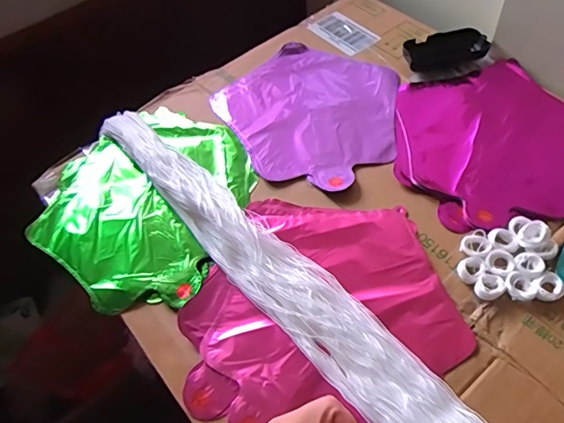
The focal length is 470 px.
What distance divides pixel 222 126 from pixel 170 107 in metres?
0.089

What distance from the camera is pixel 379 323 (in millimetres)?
444

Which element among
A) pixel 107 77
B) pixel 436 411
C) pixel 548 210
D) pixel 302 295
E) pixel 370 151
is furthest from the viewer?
pixel 107 77

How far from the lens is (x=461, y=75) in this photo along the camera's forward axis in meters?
0.646

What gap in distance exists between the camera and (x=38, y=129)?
39.60 inches

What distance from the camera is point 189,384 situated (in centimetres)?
43.0

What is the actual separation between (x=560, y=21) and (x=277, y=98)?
1.226 ft

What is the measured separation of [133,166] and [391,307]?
0.363 metres

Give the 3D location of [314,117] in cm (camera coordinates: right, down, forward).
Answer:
(4.2, -12.2, 61.5)

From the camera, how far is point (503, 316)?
0.441 meters

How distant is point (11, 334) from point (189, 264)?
95.4cm

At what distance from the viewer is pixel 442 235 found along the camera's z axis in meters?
0.498

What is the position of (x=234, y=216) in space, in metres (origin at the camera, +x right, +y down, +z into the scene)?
(-0.050, 0.006, 0.503)

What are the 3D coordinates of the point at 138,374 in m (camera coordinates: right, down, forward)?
(-0.279, 0.315, 0.917)

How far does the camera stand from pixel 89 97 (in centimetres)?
103.6

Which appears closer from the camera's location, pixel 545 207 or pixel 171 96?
pixel 545 207

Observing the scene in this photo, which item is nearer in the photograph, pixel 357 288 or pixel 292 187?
pixel 357 288

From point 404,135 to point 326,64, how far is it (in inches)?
6.93

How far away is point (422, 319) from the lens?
1.457 feet

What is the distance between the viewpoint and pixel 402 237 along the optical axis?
1.619 feet

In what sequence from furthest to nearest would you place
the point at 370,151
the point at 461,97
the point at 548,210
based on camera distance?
the point at 461,97
the point at 370,151
the point at 548,210

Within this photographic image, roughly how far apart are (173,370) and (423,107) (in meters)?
0.436
